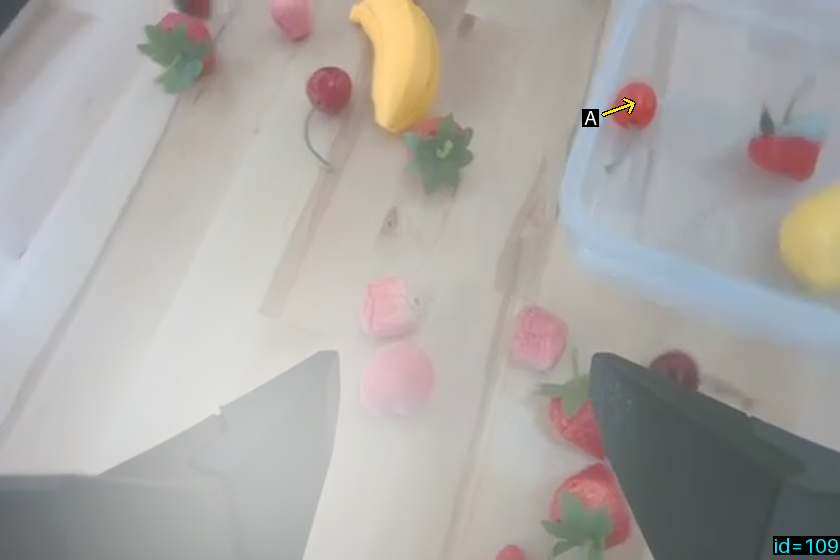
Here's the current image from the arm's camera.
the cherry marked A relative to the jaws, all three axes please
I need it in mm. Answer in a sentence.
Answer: Relative to the gripper's fingertips, the cherry marked A is positioned 102 mm to the right, 56 mm up and 188 mm forward.
